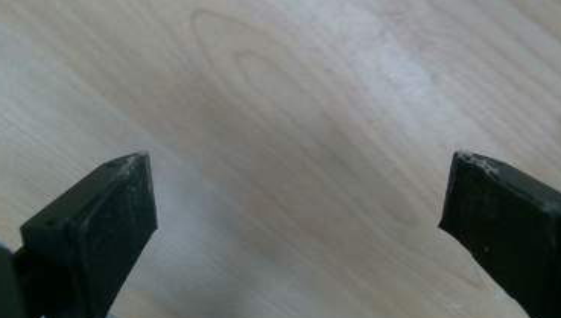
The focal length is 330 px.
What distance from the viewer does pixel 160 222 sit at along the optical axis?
5.63 inches

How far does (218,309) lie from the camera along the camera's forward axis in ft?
0.505

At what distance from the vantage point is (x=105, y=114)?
13.1 centimetres

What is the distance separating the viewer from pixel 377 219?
14.5 cm

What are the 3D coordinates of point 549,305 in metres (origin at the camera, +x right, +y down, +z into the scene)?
(0.053, 0.029, 0.065)

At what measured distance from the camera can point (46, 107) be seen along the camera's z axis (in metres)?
0.130

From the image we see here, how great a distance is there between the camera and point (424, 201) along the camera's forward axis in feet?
0.472

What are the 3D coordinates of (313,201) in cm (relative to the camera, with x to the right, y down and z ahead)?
(1.4, 1.8, 14.2)

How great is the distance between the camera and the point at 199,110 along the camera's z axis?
0.132m

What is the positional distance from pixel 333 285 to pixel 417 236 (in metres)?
0.044

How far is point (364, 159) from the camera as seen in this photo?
0.454ft

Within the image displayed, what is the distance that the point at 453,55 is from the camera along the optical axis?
0.129m

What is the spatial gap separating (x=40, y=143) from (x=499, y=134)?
18.9 cm

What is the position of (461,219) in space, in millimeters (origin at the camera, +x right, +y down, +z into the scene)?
(49, 16, 89)

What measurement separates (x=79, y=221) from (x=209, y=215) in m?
0.082

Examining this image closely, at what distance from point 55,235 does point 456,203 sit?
94 mm

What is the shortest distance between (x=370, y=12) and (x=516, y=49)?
0.061m

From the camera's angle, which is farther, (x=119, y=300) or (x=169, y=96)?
(x=119, y=300)

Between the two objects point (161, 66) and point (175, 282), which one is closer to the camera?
point (161, 66)

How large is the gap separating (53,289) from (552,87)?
17.8 cm
